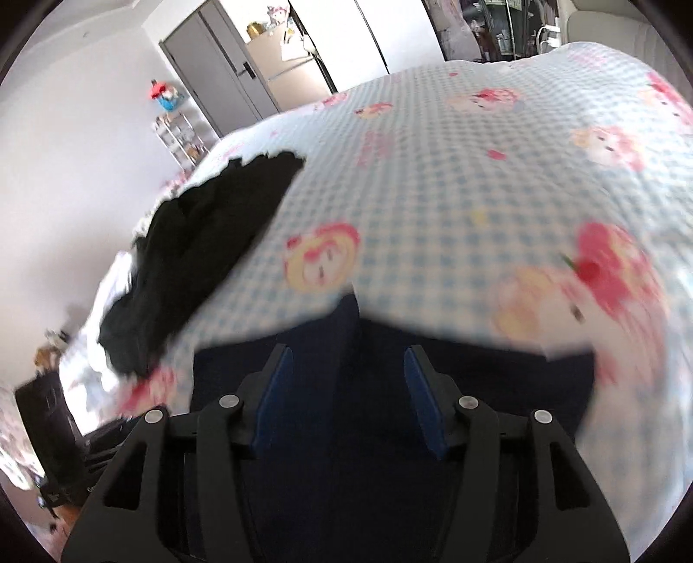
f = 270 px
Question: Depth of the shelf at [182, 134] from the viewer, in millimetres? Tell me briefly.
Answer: About 1923 mm.

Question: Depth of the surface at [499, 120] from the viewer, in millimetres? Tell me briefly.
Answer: About 390 mm.

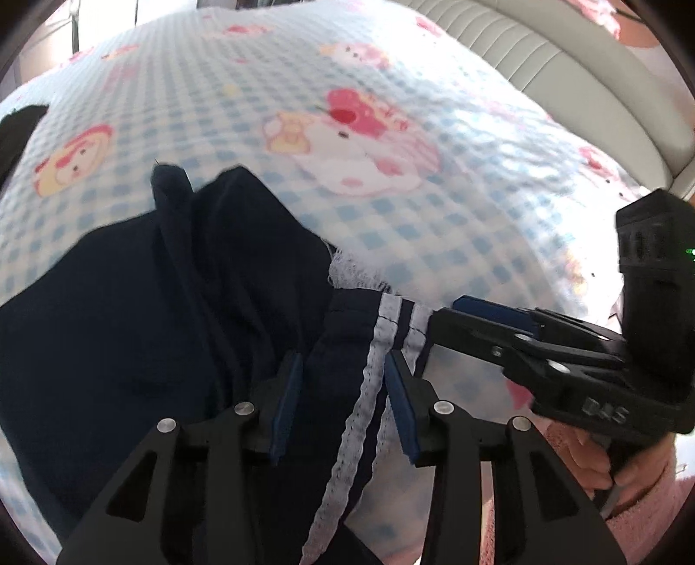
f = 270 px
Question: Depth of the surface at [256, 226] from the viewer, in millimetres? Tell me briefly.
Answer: About 130 mm.

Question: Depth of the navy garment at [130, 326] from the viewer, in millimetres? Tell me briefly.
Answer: About 101 mm.

